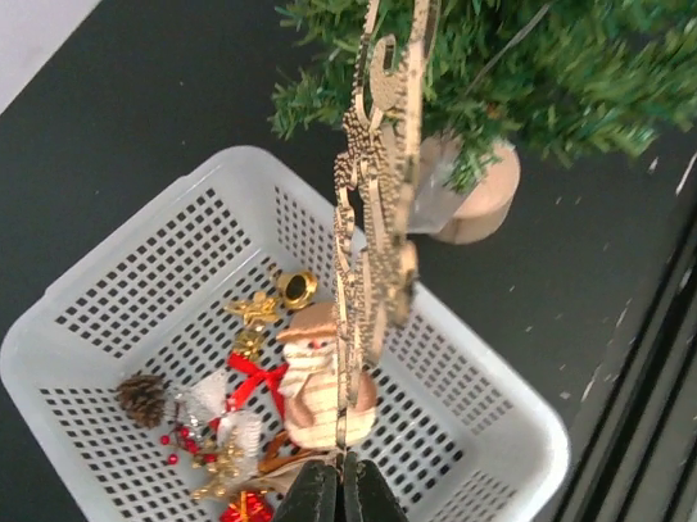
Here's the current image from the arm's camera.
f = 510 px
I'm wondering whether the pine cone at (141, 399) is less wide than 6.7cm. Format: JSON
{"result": true}
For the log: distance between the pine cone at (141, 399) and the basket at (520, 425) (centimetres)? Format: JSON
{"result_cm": 29.8}
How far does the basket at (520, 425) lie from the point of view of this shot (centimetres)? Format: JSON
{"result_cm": 33.1}
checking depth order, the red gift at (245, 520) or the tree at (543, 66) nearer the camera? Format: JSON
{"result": "tree"}
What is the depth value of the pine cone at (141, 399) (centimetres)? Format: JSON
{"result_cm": 42.0}
